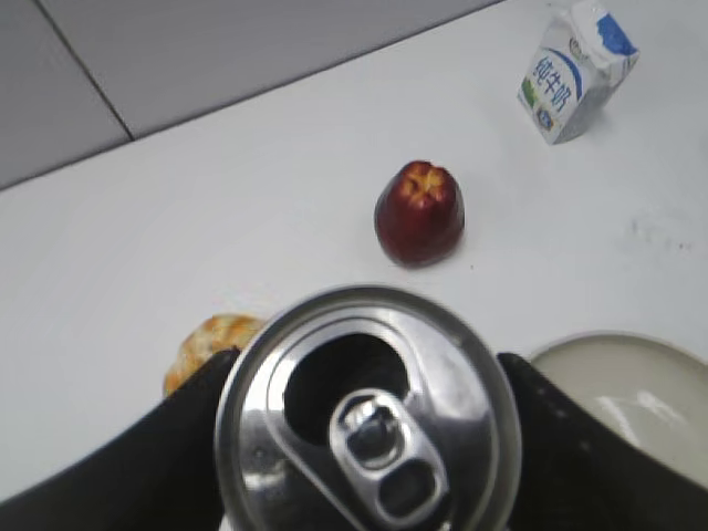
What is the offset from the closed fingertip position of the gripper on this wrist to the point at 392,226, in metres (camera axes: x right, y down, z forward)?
(0.026, -0.047, 0.279)

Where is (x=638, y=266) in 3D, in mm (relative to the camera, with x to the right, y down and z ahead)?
(229, 15, 441)

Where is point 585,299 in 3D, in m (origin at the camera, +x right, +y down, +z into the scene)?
(0.182, 0.041, 0.429)

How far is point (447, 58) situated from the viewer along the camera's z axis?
0.530 meters

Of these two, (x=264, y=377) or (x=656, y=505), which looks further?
(x=264, y=377)

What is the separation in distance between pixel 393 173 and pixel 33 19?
29.2cm

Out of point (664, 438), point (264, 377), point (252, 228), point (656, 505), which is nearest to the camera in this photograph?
point (656, 505)

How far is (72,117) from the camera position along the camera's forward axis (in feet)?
1.517

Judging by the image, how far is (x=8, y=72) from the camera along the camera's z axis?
0.410m

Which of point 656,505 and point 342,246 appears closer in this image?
point 656,505

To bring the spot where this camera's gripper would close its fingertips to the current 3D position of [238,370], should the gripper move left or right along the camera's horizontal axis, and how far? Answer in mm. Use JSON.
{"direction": "left", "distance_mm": 22}

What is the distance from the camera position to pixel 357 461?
7.8cm

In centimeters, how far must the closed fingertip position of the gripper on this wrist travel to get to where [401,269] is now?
32.6

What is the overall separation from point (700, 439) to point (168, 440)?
422mm

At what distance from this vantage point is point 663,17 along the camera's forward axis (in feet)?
1.774

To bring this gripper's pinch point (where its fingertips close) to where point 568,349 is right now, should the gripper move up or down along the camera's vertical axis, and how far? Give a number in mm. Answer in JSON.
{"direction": "down", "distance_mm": 41}

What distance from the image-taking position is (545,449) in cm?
8.8

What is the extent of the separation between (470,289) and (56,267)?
13.30 inches

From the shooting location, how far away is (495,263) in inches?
17.48

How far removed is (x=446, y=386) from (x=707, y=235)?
1.495ft

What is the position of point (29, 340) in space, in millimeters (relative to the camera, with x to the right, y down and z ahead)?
(-251, 72, 424)

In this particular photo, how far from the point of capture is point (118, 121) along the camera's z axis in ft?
1.602

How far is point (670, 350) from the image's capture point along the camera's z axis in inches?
15.62

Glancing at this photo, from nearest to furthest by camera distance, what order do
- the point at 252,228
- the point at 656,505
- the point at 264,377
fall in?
1. the point at 656,505
2. the point at 264,377
3. the point at 252,228

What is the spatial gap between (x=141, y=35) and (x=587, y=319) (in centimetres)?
41.1

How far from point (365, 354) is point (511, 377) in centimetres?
3.0

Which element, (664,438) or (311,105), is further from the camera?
(311,105)
